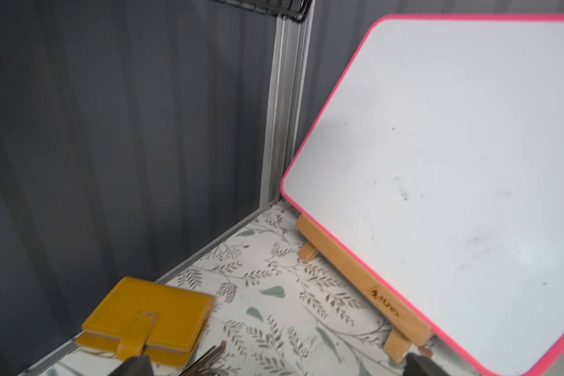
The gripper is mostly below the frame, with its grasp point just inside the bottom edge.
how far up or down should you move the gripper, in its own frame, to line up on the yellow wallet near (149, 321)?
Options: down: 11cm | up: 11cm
down: 11cm
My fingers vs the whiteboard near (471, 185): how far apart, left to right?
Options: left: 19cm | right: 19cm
right: 19cm
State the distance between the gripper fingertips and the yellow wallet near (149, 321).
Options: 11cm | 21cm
21cm
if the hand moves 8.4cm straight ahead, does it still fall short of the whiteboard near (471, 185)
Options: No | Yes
Yes
